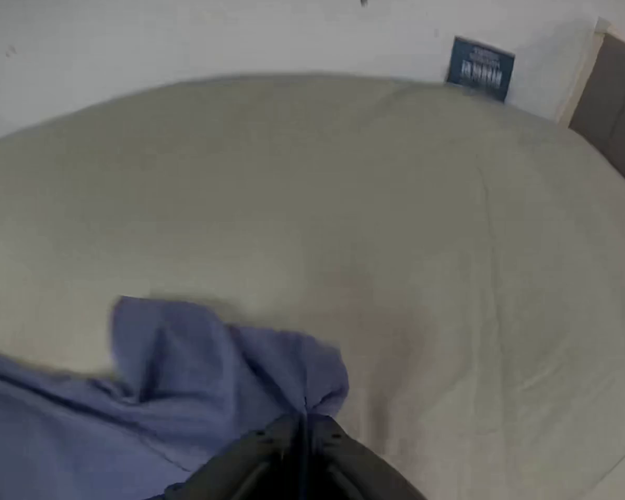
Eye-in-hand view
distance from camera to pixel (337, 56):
59cm
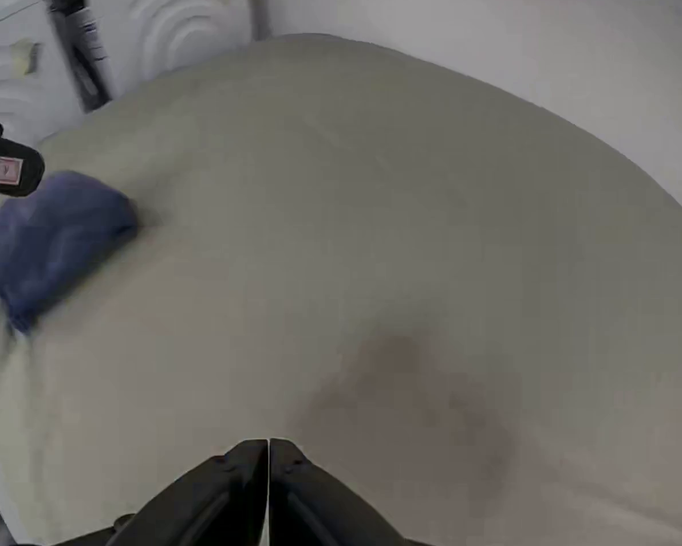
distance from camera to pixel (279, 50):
71cm
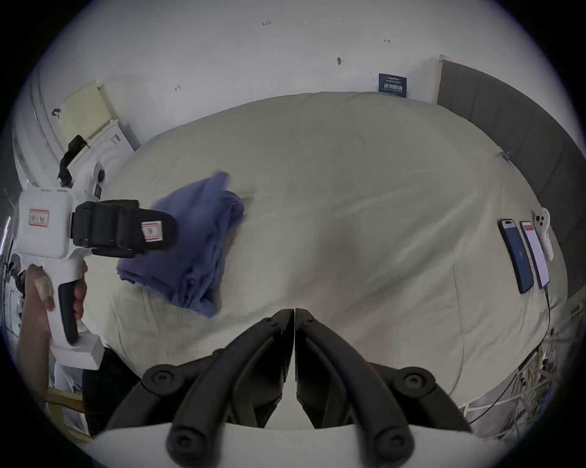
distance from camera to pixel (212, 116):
76cm
